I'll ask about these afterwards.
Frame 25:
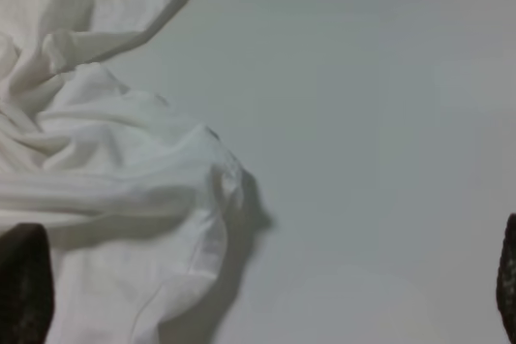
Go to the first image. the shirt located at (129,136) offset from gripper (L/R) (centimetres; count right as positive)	-9.4
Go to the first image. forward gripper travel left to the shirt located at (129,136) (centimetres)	29.2
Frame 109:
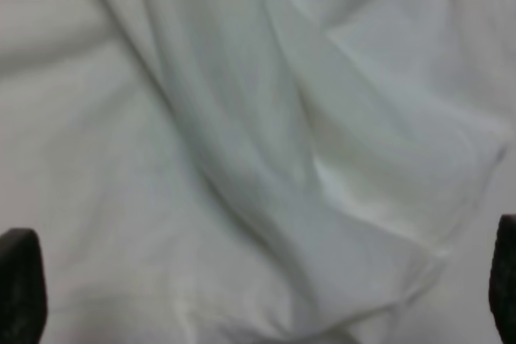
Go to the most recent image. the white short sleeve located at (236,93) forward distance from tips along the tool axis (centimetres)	5.0
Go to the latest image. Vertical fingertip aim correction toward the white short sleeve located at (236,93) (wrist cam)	up
